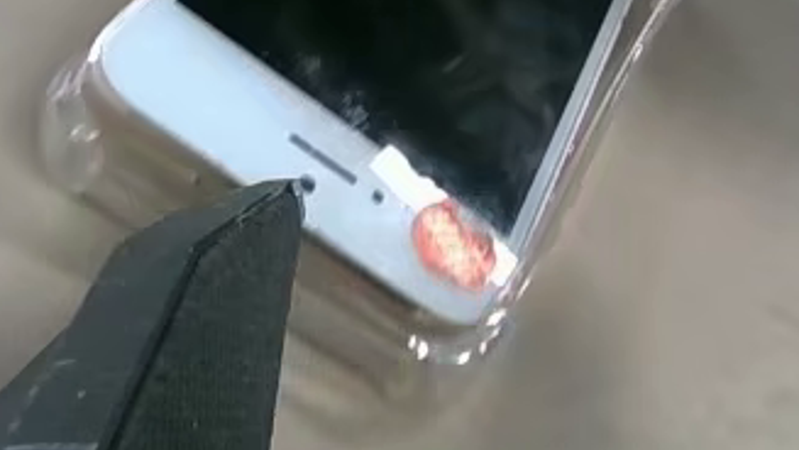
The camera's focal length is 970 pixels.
Question: Grasp planning: width of the small round red sticker? Tell me briefly.
Answer: I'd estimate 1.1 centimeters.

Question: I'd like the distance from the camera to the small round red sticker. Tell me briefly.
Answer: It's about 11.6 centimeters away.

Question: How much distance separates the camera from the white smartphone? Tell me briefly.
Answer: I'd say 13.1 centimeters.

